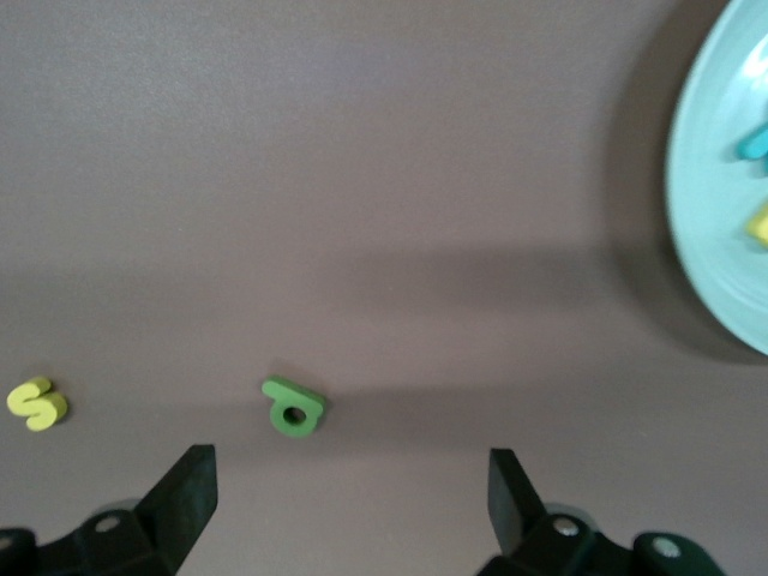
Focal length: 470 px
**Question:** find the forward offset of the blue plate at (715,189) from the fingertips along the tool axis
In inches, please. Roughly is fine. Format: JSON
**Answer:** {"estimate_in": 2}

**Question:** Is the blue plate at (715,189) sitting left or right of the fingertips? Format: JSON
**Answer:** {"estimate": "right"}

